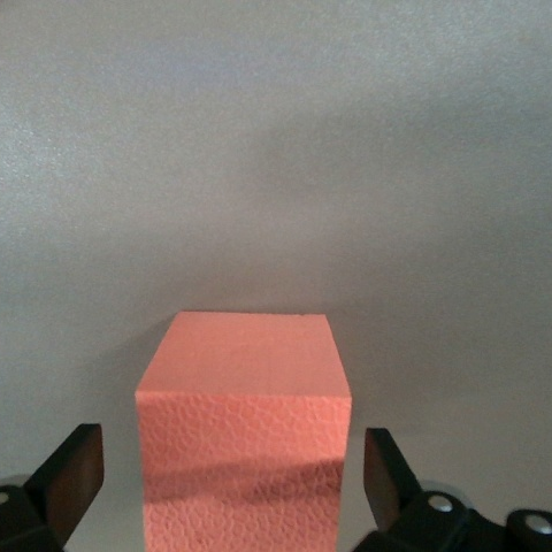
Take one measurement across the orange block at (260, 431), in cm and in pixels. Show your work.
Real size ≈ 5.8 cm
Endpoints: (139, 431), (347, 431)
Apparent size = 347 − 139 = 208 px
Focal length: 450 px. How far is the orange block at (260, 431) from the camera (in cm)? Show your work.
Depth = focal length × real size / apparent size = 450 × 5.8 / 208 = 12.5 cm
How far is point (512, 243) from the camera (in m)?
0.172
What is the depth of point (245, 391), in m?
0.123
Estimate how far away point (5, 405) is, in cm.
19.3
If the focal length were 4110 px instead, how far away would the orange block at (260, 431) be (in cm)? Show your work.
Depth = focal length × real size / apparent size = 4110 × 5.8 / 208 = 114.6 cm
